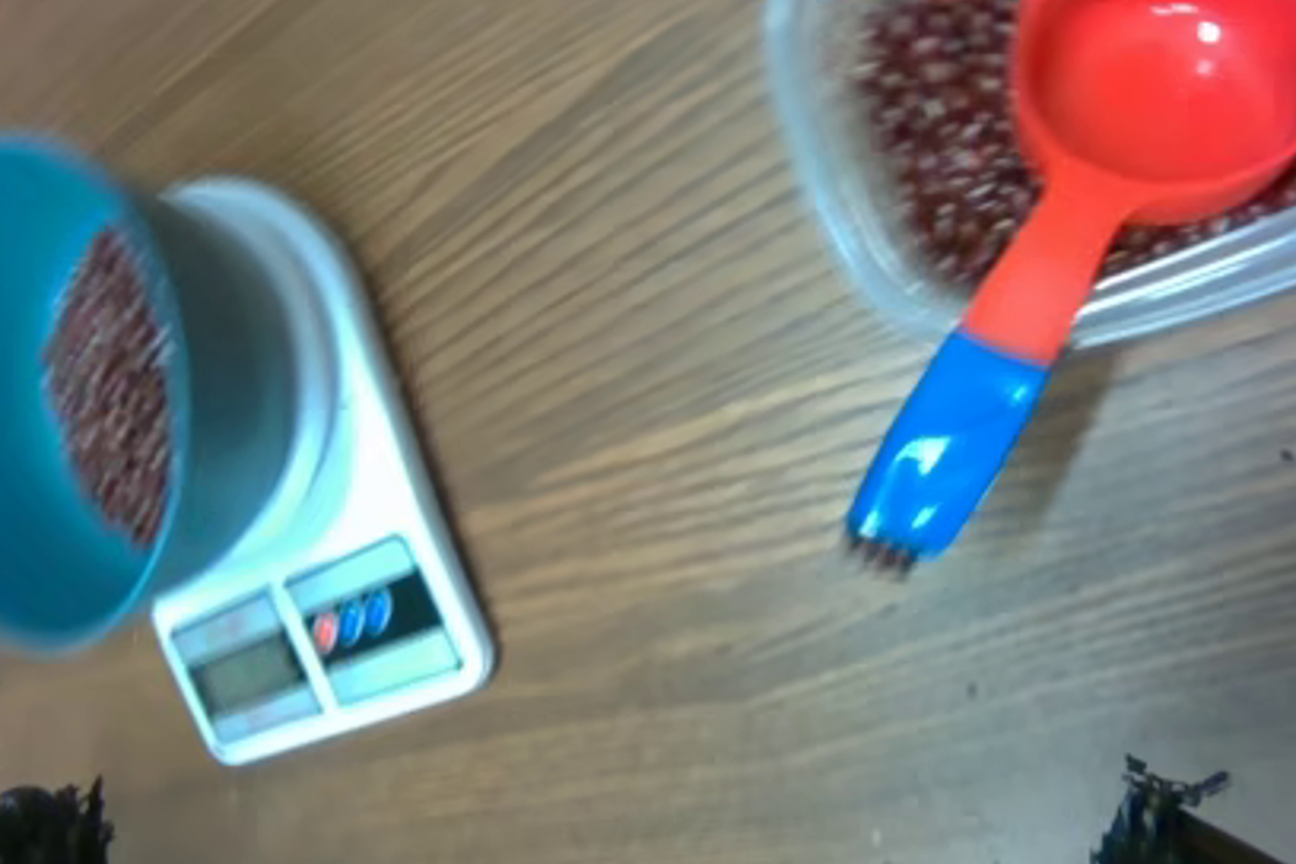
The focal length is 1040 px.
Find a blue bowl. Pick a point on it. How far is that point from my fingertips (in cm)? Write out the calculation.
Where the fingertips would meet: pixel (602, 846), depth ~ 9.5 cm
Blue bowl: pixel (36, 567), depth ~ 38.2 cm
Forward = object depth - fingertip depth = 38.2 - 9.5 = 28.7 cm
Right of the fingertips ~ -21.2 cm
Down from the fingertips ~ 0.2 cm
Distance = sqrt(forward**2 + right**2 + down**2) = sqrt(28.7**2 + (-21.2)**2 + 0.2**2) = 35.7 cm
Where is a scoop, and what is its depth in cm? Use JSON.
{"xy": [1189, 39], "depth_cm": 23.0}
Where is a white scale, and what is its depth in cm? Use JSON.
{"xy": [328, 636], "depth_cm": 39.3}
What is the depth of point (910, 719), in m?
0.31
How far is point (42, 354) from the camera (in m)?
0.41
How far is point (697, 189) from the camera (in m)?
0.33
